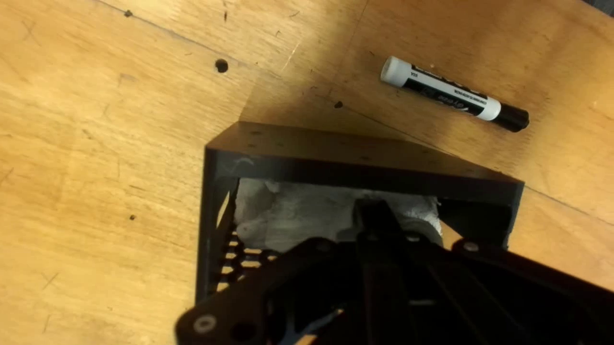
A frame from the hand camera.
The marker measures 0.6 inches across.
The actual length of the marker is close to 4.7 inches.
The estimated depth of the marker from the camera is 9.8 inches.
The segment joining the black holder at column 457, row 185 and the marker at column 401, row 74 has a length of 5.0 inches.
